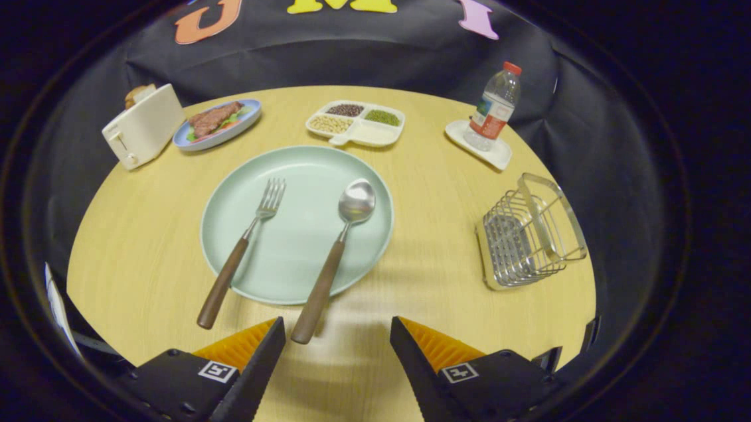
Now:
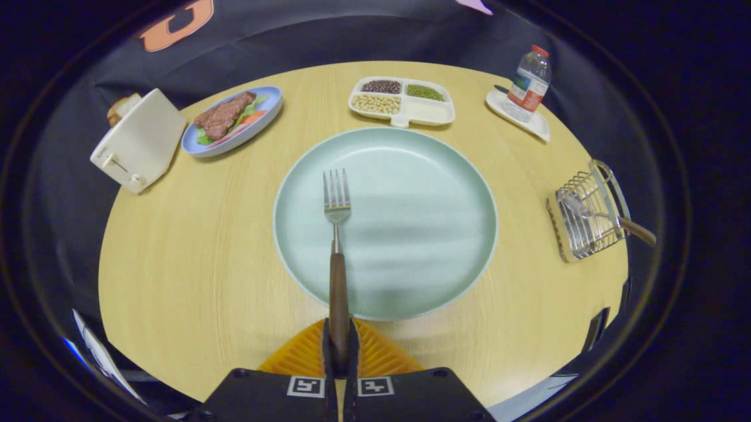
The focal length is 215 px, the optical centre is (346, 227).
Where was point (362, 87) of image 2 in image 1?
[328, 109]
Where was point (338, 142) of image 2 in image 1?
[278, 152]
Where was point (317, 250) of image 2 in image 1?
[231, 232]
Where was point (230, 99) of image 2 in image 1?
[222, 106]
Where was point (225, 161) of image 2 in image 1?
[200, 157]
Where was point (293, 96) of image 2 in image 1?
[273, 110]
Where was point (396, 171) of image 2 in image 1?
[316, 180]
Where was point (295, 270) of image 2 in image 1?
[208, 242]
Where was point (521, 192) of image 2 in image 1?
[445, 211]
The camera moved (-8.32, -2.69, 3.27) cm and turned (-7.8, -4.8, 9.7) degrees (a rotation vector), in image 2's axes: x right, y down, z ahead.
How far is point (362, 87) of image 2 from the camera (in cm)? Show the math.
Match in image 1: (328, 109)
Lens distortion: too large to triangulate
Depth by eye ~ 29.4 cm
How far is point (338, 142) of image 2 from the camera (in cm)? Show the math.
Match in image 1: (278, 152)
Lens distortion: too large to triangulate
Depth by eye ~ 22.1 cm
